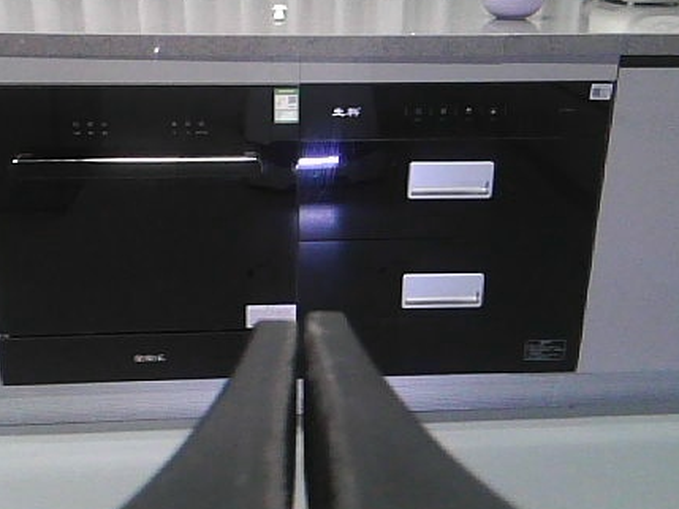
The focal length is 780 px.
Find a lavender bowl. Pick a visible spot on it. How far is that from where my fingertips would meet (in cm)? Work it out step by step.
Where the fingertips would meet: pixel (294, 367), depth: about 12.0 cm
Lavender bowl: pixel (513, 2), depth: about 153.0 cm
Ahead = object depth - fingertip depth = 153.0 - 12.0 = 141.0 cm
Right of the fingertips: about 43.0 cm
Down from the fingertips: about -36.3 cm
Distance = sqrt(ahead^2 + right^2 + down^2) = sqrt(141.0^2 + 43.0^2 + (-36.3)^2) = 151.8 cm
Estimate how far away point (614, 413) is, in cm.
168.0
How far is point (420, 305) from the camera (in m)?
1.57
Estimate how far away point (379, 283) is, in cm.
154.8
